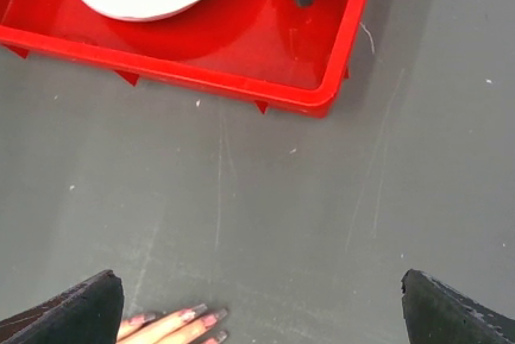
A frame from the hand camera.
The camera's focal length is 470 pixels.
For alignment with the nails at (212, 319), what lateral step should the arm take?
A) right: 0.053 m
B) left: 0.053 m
B
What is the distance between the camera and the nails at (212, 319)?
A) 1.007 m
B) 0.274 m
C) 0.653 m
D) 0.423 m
D
